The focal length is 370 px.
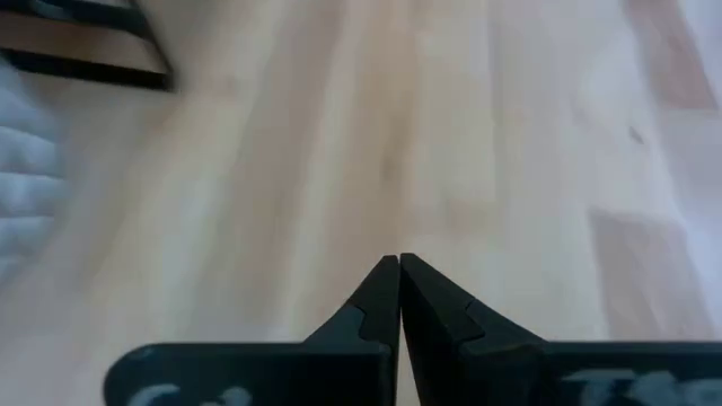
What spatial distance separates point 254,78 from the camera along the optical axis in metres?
0.195

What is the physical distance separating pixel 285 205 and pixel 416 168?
2.55 inches

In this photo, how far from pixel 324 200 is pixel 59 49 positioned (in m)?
0.154

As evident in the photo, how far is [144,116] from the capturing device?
0.585ft

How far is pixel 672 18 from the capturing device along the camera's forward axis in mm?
249

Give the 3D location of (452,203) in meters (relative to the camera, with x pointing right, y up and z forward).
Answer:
(0.041, 0.002, 0.171)

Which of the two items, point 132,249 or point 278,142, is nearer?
point 132,249

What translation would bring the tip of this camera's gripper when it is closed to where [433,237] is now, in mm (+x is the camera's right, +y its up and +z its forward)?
(21, 6, 53)

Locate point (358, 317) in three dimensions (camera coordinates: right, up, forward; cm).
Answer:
(-0.1, -2.0, 6.7)

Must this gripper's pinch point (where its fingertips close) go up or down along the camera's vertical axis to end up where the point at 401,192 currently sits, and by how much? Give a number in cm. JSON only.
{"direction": "up", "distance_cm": 2.6}

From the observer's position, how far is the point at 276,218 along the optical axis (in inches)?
6.33

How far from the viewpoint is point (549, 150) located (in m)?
0.190

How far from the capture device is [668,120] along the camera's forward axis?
207 millimetres

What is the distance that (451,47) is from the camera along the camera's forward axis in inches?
8.58

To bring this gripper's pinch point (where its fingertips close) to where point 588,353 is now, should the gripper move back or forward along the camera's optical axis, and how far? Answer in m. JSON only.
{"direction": "back", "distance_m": 0.075}

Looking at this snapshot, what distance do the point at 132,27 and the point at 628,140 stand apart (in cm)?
24.9

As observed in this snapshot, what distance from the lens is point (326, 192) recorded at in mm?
168

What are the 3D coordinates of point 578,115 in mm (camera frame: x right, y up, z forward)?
(119, 51, 202)

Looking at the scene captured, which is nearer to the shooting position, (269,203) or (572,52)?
(269,203)

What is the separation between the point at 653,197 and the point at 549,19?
133mm

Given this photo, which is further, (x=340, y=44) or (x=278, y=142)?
(x=340, y=44)

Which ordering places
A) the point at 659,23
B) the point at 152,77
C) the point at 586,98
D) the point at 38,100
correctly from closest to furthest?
the point at 38,100 → the point at 152,77 → the point at 586,98 → the point at 659,23

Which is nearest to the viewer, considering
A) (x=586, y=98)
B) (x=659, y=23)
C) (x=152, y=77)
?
(x=152, y=77)

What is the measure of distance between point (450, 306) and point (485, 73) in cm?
17.7

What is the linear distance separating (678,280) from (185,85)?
0.255m

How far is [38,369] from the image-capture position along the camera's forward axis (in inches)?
5.05

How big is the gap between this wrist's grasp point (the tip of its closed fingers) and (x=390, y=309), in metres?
0.040
